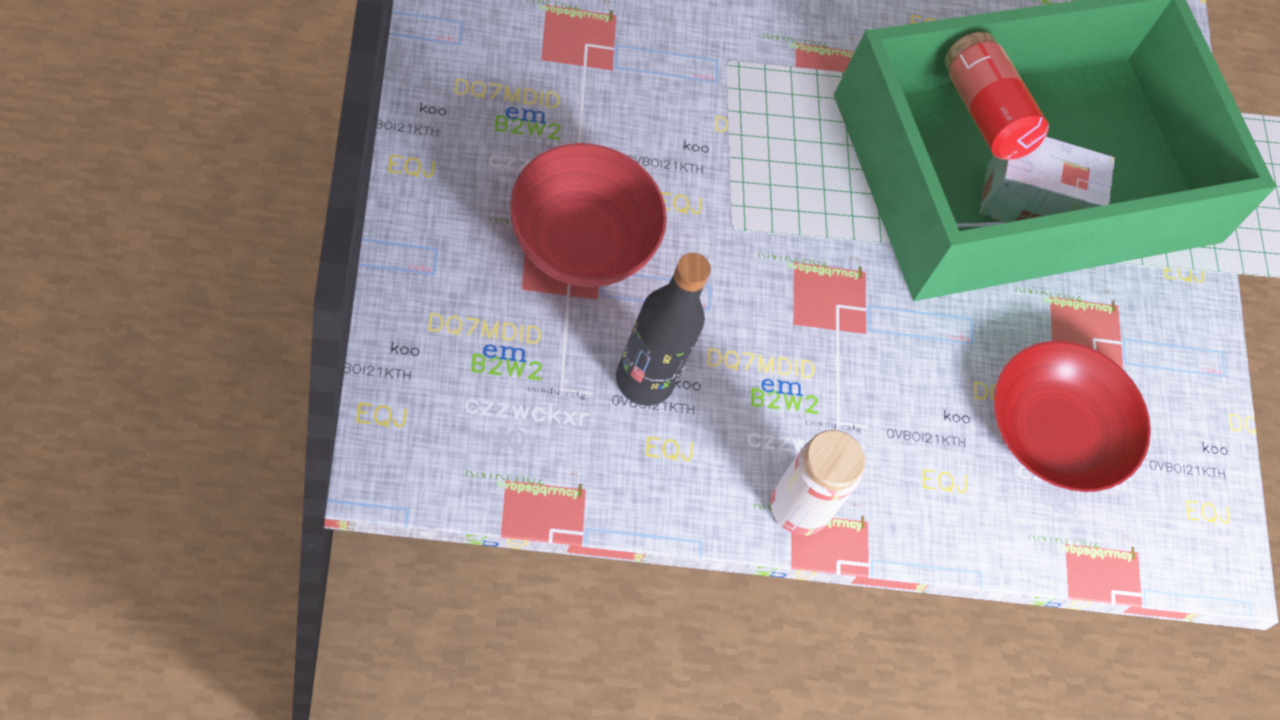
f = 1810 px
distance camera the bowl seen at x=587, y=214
about 1.9 m

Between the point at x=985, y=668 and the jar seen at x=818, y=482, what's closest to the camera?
the jar seen at x=818, y=482

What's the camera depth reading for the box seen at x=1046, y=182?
about 1.9 m

